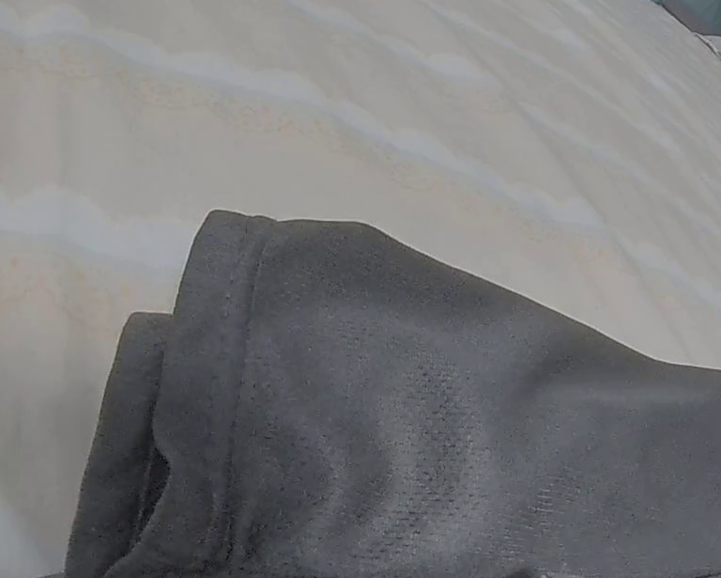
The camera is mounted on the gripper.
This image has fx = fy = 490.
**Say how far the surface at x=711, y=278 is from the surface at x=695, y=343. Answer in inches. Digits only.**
3.2

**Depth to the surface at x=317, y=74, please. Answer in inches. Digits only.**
7.2

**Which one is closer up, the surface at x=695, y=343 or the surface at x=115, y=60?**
surface at x=115, y=60

